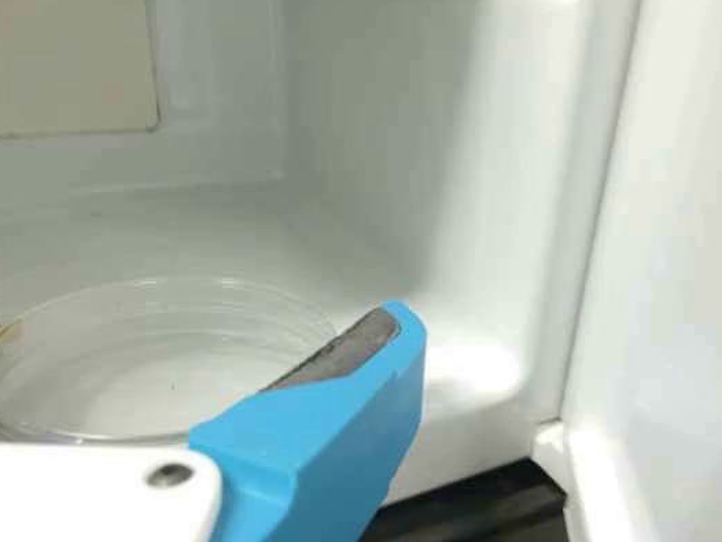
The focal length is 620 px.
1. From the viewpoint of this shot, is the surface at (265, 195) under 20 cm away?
No.
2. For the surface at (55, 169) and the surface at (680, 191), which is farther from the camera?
surface at (55, 169)
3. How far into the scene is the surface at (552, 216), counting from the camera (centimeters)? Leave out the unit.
17.6
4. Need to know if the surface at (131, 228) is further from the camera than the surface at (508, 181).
Yes.
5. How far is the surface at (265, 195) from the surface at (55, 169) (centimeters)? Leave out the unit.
12.2
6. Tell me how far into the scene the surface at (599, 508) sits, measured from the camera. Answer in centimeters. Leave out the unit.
18.3
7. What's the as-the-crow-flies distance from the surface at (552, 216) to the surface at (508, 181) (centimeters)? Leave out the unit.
2.1
